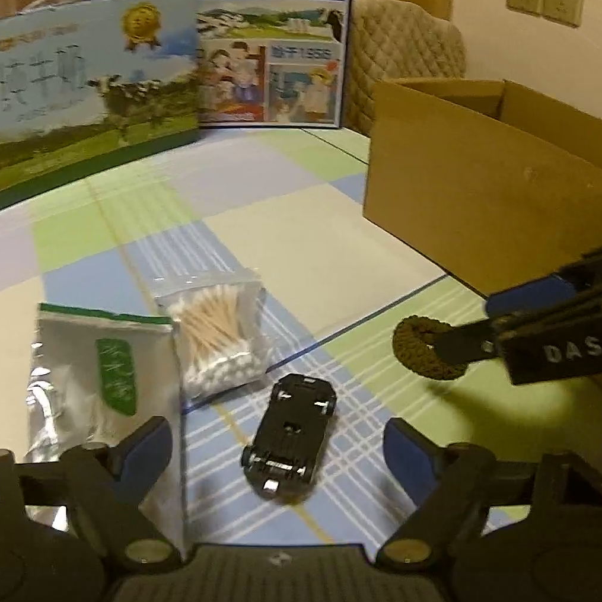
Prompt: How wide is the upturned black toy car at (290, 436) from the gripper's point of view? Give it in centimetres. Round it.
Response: 3 centimetres

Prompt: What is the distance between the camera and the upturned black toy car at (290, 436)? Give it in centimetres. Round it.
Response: 20 centimetres

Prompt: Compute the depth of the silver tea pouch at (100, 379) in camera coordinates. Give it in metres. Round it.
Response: 0.19 metres

